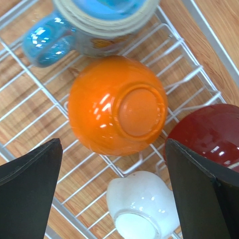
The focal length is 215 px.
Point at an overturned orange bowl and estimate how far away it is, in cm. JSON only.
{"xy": [117, 104], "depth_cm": 19.1}
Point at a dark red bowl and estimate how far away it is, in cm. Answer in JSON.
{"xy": [218, 137], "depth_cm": 21.5}
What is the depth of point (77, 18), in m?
0.148
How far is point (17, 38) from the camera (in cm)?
28.8
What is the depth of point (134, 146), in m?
0.213
